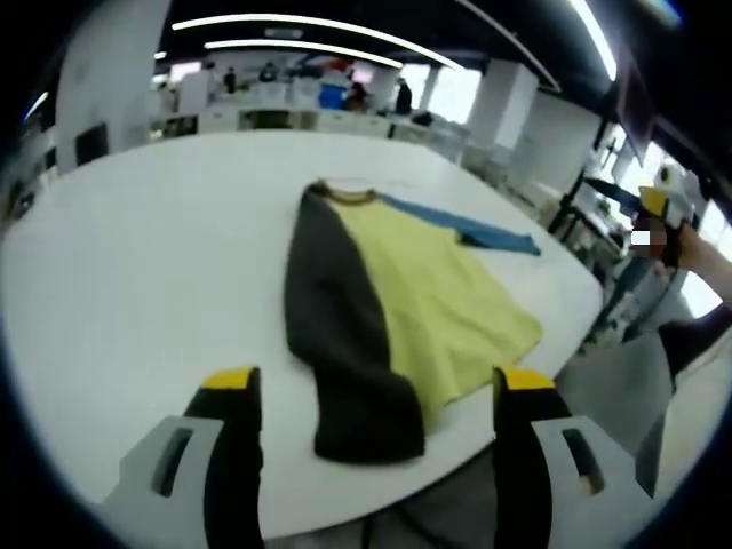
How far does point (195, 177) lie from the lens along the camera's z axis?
42.8 centimetres

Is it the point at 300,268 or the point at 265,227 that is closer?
the point at 300,268

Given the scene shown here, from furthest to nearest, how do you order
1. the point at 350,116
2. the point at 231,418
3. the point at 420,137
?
1. the point at 420,137
2. the point at 350,116
3. the point at 231,418

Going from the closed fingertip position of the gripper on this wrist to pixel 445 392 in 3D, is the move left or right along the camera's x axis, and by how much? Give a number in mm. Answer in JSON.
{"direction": "right", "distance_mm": 58}

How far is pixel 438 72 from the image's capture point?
5.338m

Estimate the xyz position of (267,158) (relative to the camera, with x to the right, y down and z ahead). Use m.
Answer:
(-0.302, -0.306, 0.584)

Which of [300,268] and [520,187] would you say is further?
[520,187]

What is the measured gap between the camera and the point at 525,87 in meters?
2.830

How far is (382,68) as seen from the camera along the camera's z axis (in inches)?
238.39

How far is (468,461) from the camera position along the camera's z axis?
0.518 ft

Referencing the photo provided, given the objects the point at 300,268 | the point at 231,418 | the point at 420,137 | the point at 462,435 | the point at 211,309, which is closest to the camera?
the point at 231,418

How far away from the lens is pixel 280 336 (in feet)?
0.727

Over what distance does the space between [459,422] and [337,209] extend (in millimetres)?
372

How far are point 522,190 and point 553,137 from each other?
1443 mm

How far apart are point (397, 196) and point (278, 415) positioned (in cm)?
50.9

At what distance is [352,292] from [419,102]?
810.9 cm

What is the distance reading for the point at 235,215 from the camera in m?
0.354

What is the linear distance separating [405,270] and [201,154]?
2.294 ft

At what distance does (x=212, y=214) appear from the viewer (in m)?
0.341

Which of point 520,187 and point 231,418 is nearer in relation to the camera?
point 231,418

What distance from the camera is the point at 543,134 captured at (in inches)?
141.45

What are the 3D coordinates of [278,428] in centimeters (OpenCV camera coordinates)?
(-7.8, 13.0, 15.4)

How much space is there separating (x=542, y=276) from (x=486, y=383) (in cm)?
35.1

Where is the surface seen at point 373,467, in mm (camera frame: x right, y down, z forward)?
(-1, 159, 146)

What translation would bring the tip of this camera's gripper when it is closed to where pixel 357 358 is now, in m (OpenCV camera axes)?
(-0.013, 0.029, 0.078)

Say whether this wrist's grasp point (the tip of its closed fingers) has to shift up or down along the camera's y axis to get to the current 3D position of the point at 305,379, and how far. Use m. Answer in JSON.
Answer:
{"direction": "down", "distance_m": 0.049}

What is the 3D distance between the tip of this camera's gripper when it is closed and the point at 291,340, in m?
0.105
